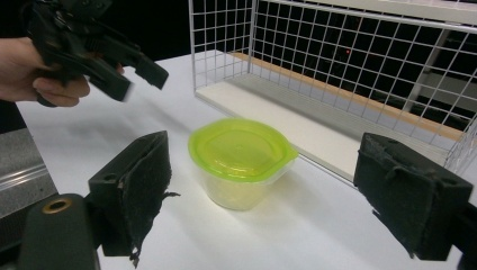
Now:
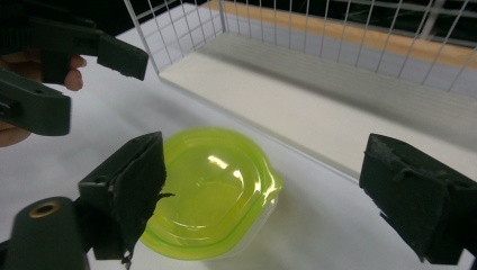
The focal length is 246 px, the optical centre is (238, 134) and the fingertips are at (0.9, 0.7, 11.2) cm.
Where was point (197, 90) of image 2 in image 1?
[226, 105]
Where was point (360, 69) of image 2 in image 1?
[350, 113]
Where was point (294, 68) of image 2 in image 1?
[302, 105]
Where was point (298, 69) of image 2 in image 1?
[305, 106]
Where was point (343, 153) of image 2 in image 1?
[339, 161]
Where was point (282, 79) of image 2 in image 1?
[293, 110]
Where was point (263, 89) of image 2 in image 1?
[278, 113]
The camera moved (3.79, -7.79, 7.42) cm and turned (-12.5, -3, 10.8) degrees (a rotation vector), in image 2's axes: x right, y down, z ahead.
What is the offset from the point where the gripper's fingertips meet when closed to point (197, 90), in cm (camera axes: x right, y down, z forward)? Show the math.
Same point in image 1: (226, 105)
Lens distortion: small
Without the rotation = (226, 105) rotated by (12.5, 3, -10.8) degrees = (228, 50)
Disparity in y = 50 − 90 = -40 px
Pixels from centre = 50 − 134 = -84 px
Depth = (focal length × move down − pixels from centre × move ahead) / disparity = (246 × (-7.79) − (-84) × 7.42) / (-40) = (-1916.34 − (-623.28)) / (-40) = -1293.06 / (-40) = 32.3 cm
Right of the camera = (x − centre x) × depth / focal length = (197 − 238) × 32.3 / 246 = -5.4 cm
Down from the camera = (y − centre y) × depth / focal length = (90 − 134) × 32.3 / 246 = -5.8 cm
Offset = (right, down, depth) − fingertips = (-5.4, -5.8, 32.3) − (0.9, 0.7, 11.2) = (-6.3, -6.5, 21.1) cm
Between the fingers? no
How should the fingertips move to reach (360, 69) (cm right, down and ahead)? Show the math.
Same point in image 1: (350, 113)
Lens distortion: small
Without the rotation = (350, 113) rotated by (12.5, 3, -10.8) degrees = (361, 32)
Disparity in y = 32 − 69 = -37 px
Pixels from centre = 32 − 134 = -102 px
Depth = (focal length × move down − pixels from centre × move ahead) / disparity = (246 × (-7.79) − (-102) × 7.42) / (-37) = (-1916.34 − (-756.84)) / (-37) = -1159.5 / (-37) = 31.3 cm
Right of the camera ≈ 15.7 cm
Down from the camera ≈ -8.5 cm
Offset = (right, down, depth) − fingertips = (15.7, -8.5, 31.3) − (0.9, 0.7, 11.2) = (14.8, -9.2, 20.1) cm
Between the fingers? no
